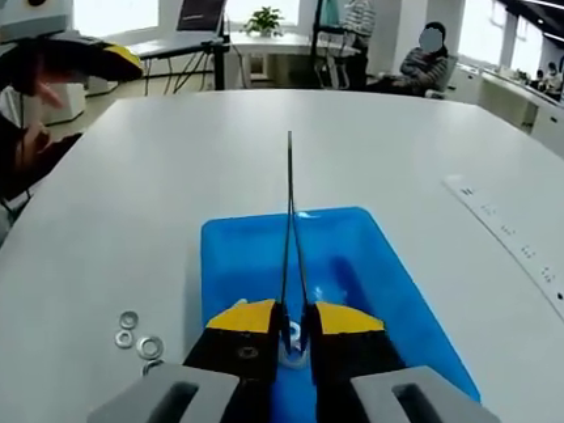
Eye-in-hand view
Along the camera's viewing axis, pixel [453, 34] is 115.5 inches out.
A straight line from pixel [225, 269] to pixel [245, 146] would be 9.2 inches long.
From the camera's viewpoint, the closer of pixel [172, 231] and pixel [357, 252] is pixel [357, 252].
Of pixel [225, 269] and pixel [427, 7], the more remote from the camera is pixel [427, 7].
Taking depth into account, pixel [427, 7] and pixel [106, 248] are 169.5 inches apart.
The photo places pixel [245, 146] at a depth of 15.3 inches.
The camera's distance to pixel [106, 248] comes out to 8.7 inches.
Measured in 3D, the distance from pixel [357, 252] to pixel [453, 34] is 179.5 inches.
